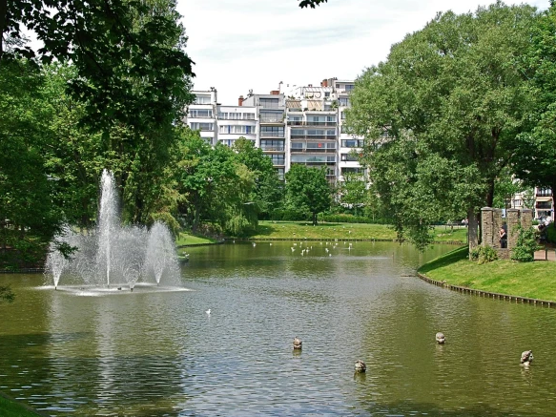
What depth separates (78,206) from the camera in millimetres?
49681

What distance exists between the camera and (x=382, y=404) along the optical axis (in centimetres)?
2001

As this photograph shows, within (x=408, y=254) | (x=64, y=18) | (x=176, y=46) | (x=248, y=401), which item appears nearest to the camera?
(x=64, y=18)

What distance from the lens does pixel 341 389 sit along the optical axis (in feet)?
70.1

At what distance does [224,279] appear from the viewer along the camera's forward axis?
166ft

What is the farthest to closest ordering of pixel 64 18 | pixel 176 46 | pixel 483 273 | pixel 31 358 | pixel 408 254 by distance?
pixel 408 254 → pixel 176 46 → pixel 483 273 → pixel 31 358 → pixel 64 18

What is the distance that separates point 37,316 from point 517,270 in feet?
87.1

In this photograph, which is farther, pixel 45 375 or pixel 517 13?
pixel 517 13

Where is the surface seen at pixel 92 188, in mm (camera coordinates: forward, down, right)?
(53783, -1395, -12980)

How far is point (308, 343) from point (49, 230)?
9.99 metres

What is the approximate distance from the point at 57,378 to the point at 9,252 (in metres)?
5.58

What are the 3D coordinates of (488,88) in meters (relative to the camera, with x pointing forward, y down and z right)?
(50.78, -7.78, 13.63)

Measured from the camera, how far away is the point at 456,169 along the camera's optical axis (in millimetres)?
50975

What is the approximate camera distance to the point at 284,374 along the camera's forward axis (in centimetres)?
2304

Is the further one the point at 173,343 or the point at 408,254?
the point at 408,254

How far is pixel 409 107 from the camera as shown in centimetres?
5248

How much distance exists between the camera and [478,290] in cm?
4344

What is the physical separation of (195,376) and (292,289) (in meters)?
23.1

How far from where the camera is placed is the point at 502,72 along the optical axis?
52.5 meters

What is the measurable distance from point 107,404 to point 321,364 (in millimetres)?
7732

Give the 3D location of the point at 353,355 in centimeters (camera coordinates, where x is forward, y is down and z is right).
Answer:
(2605, 488, 250)

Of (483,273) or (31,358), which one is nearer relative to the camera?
(31,358)

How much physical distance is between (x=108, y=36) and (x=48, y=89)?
4480cm
